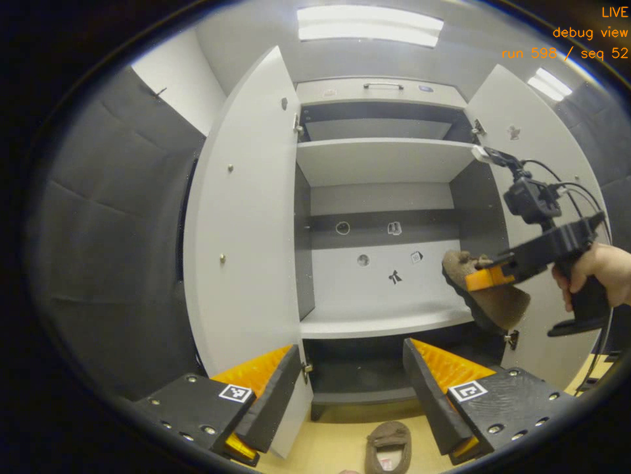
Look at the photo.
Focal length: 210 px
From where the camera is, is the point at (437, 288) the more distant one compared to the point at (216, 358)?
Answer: yes
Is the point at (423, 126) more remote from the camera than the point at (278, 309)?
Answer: yes
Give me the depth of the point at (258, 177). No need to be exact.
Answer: 270 millimetres
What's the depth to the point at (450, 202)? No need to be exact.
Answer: 635 millimetres
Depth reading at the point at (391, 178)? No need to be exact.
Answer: 652 millimetres
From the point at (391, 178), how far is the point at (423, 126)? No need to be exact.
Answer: 252 millimetres
